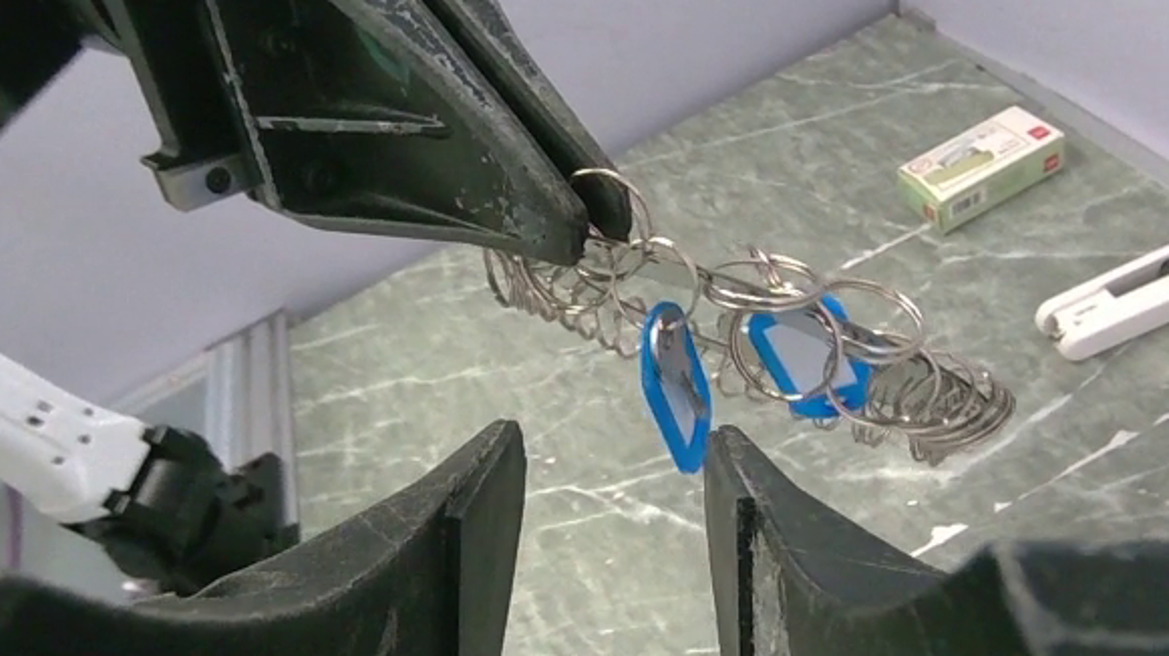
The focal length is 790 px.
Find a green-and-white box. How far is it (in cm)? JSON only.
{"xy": [1007, 153], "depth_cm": 59.4}
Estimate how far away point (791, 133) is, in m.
0.748
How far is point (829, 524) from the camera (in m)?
0.092
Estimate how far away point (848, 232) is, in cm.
64.6
